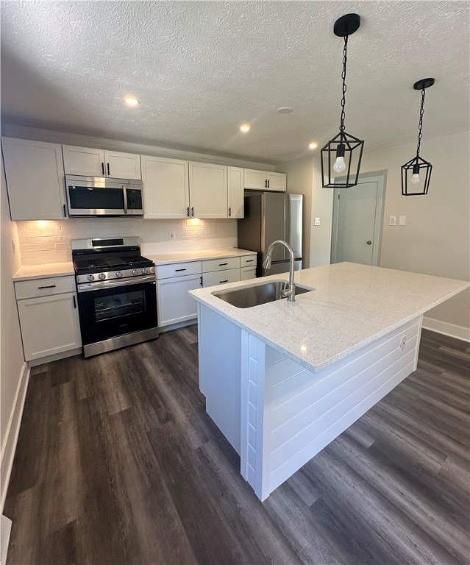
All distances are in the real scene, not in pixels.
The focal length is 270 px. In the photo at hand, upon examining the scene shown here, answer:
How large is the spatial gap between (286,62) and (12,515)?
290 centimetres

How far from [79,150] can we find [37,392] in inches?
91.7

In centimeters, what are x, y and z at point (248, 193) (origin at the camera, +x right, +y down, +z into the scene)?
(21, -140, 420)

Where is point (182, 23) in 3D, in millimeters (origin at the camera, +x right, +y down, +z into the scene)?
(-258, -1280, 1310)

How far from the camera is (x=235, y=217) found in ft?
13.1

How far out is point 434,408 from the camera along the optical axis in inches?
80.4

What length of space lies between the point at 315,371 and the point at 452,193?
3.37 meters

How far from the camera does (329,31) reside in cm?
138

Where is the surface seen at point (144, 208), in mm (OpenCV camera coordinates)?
(-1084, -886, 3180)

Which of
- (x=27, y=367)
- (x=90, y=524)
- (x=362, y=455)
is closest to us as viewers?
(x=90, y=524)

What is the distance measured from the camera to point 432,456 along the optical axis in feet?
5.38

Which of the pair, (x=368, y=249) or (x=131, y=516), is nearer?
(x=131, y=516)

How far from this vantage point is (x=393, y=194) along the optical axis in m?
3.58

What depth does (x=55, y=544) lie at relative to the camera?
120cm

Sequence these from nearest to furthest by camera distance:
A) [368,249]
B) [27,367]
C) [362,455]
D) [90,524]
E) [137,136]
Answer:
[90,524] → [362,455] → [27,367] → [137,136] → [368,249]

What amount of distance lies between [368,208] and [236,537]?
414 cm

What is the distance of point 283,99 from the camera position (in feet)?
7.00

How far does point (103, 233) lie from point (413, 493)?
3603mm

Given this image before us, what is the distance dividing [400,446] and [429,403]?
0.62 metres

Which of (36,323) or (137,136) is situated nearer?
(36,323)

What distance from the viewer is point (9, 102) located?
2.12 meters

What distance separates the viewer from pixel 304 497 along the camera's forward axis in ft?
4.58
